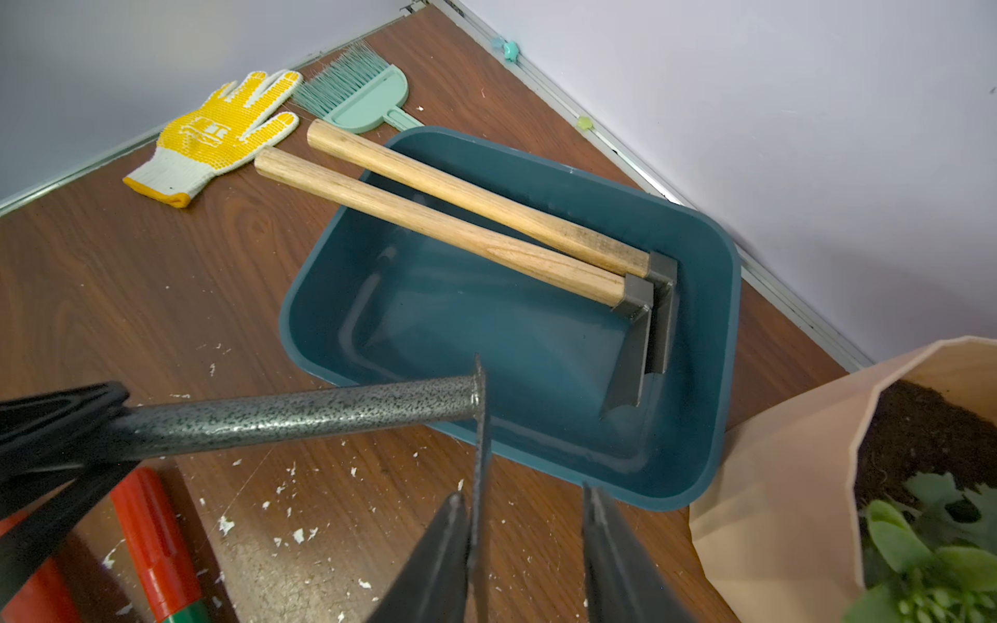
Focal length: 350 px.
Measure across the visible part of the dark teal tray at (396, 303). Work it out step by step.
True span ≈ 35.1 cm
Edges: (324, 233), (730, 382)
Span in the image = √((730 - 324)² + (382 - 233)²) = 432 px
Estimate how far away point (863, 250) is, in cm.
31.3
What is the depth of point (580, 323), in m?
0.360
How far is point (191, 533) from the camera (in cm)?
28.1
